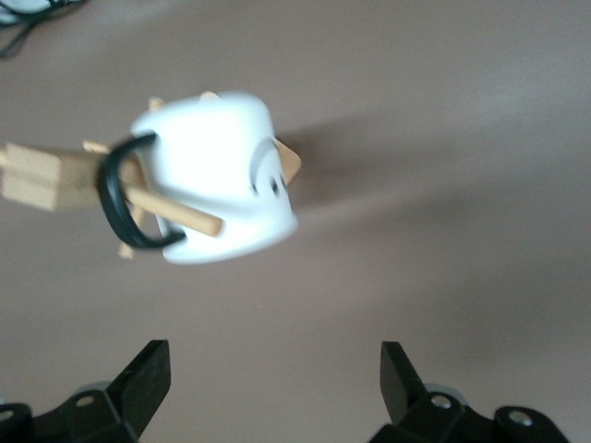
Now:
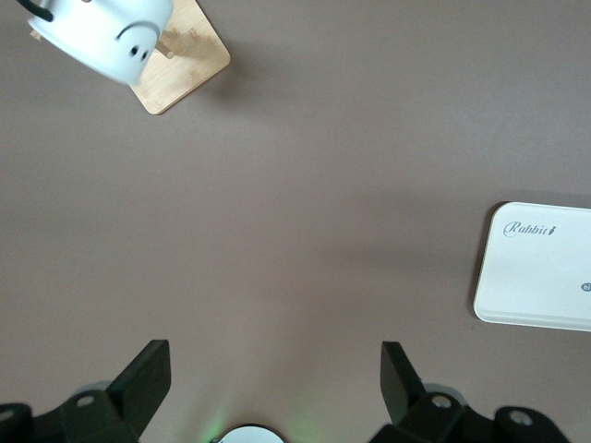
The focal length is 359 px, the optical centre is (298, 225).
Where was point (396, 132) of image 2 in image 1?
[518, 170]
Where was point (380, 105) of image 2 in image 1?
[489, 147]
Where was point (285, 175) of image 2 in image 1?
[404, 263]
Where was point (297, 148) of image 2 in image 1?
[408, 228]
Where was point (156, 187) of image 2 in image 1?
[263, 325]
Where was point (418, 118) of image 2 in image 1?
[540, 144]
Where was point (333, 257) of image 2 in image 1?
[491, 335]
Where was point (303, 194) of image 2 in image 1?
[431, 277]
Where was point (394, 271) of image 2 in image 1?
[573, 328]
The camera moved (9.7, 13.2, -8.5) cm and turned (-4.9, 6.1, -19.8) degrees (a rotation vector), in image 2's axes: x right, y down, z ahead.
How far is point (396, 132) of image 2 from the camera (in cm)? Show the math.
In image 1: (518, 170)
Lens distortion: small
Corrected for the turn = (518, 170) rotated by (4.9, -6.1, 19.8) degrees = (481, 211)
Shift in x = 481 − 396 = 85 px
Pixels from centre = 481 − 298 = 183 px
Depth = (focal length × move right − pixels from centre × move ahead) ÷ shift = (359 × 9.7 − 183 × (-8.5)) ÷ 85 = (3482.3 − (-1555.5)) ÷ 85 = 5037.8 ÷ 85 = 59.3 cm
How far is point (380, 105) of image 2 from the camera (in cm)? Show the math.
In image 1: (489, 147)
Lens distortion: small
Corrected for the turn = (489, 147) rotated by (4.9, -6.1, 19.8) degrees = (465, 181)
Shift in x = 465 − 380 = 85 px
Pixels from centre = 465 − 298 = 167 px
Depth = (focal length × move right − pixels from centre × move ahead) ÷ shift = (359 × 9.7 − 167 × (-8.5)) ÷ 85 = (3482.3 − (-1419.5)) ÷ 85 = 4901.8 ÷ 85 = 57.7 cm
